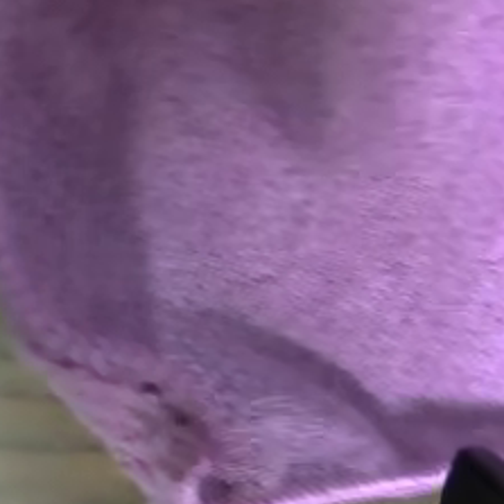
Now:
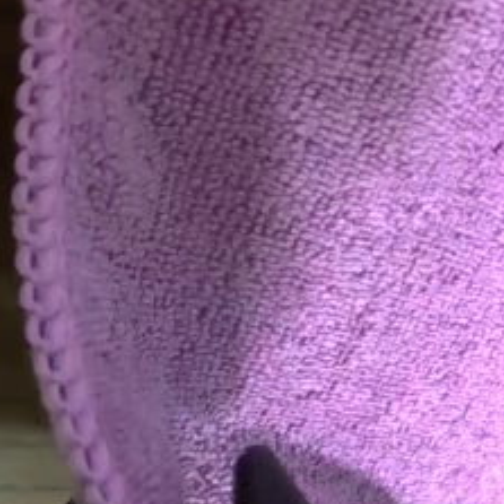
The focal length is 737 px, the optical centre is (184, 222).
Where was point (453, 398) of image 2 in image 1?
[403, 287]
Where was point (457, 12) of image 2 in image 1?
out of view
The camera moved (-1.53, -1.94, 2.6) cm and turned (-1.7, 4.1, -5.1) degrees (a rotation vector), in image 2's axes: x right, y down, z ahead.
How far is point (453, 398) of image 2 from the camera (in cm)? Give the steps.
Match in image 1: (403, 287)
Lens distortion: small
With the camera's turn undone = (403, 287) rotated by (1.7, -4.1, 5.1) degrees = (341, 281)
Parallax in y = 281 − 398 = -117 px
Pixels from centre = 281 − 222 = 59 px
Depth = (focal length × move down − pixels from centre × move ahead) / parallax = (737 × (-1.94) − 59 × 2.6) / (-117) = (-1429.78 − 153.4) / (-117) = -1583.18 / (-117) = 13.5 cm
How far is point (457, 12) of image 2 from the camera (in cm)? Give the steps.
Match in image 1: out of view, so can't triangulate
Depth by eye ≈ 9.9 cm
